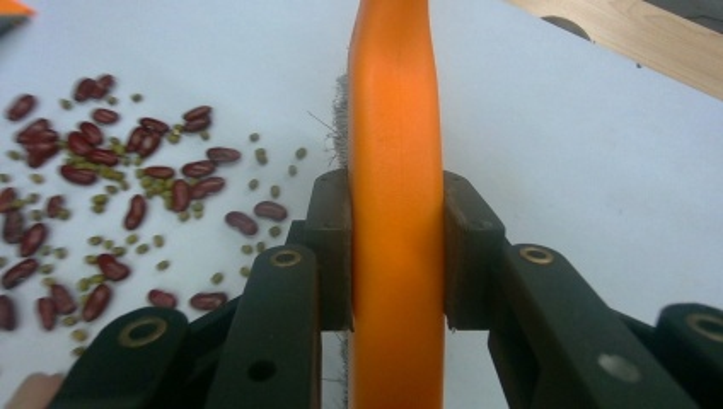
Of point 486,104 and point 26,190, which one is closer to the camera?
point 26,190

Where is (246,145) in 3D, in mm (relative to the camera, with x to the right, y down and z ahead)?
(-60, -32, 195)

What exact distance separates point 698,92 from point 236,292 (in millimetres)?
314

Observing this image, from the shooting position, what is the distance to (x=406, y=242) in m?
0.079

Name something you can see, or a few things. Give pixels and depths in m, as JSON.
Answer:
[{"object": "orange brush", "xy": [396, 171], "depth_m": 0.074}]

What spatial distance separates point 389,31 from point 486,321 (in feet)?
0.216

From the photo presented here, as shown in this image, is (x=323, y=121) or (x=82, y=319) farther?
(x=323, y=121)

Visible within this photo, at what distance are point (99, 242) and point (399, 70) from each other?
163 millimetres

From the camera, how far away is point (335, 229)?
75 mm

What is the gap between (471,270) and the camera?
0.076 metres

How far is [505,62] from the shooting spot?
0.777 feet

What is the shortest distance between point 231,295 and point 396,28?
0.135 meters

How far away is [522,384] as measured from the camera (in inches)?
2.64

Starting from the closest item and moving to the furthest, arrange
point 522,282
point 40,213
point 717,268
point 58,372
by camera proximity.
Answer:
point 522,282 < point 58,372 < point 40,213 < point 717,268

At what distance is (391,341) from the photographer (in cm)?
8.1

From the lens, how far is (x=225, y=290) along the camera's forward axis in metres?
0.166

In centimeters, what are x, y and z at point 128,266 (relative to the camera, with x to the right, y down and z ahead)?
(-10.4, 2.8, 16.6)

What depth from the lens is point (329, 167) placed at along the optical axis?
0.195 metres
